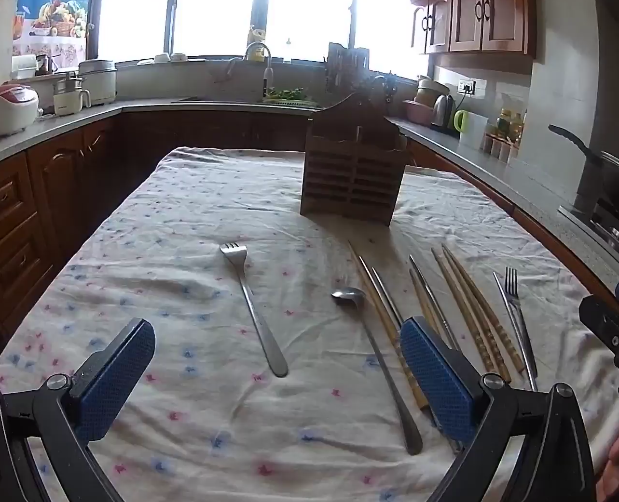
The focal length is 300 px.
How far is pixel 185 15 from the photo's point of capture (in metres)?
1.506

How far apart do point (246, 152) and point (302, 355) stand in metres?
0.570

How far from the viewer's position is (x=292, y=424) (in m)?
0.172

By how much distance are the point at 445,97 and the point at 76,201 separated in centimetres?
190.8

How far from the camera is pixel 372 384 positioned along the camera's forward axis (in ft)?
0.685

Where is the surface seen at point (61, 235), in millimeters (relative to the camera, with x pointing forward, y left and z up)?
(882, 977, 48)

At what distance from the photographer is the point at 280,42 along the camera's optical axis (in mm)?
1696

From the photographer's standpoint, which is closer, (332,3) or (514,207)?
(514,207)

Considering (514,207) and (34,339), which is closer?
(34,339)

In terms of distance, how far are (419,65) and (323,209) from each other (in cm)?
210.9

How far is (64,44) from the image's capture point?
1.108m

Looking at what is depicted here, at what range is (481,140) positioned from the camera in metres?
1.145

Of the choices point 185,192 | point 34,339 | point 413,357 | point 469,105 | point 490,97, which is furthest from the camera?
point 469,105

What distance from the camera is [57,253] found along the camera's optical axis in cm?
86.4

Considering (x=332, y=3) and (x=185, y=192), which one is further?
(x=332, y=3)

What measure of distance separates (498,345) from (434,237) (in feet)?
0.706

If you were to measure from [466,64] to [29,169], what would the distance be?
224.6 centimetres

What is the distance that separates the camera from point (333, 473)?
5.70 inches

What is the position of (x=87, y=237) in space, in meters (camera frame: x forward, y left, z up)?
(1.085, 1.007, 0.048)

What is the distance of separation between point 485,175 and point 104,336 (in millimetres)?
900

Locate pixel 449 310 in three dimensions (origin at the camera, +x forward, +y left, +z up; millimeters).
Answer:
(293, -153, -65)

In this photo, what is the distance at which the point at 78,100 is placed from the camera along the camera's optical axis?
1008 mm

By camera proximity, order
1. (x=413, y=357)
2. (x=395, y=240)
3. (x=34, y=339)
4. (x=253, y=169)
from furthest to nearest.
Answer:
1. (x=253, y=169)
2. (x=395, y=240)
3. (x=34, y=339)
4. (x=413, y=357)
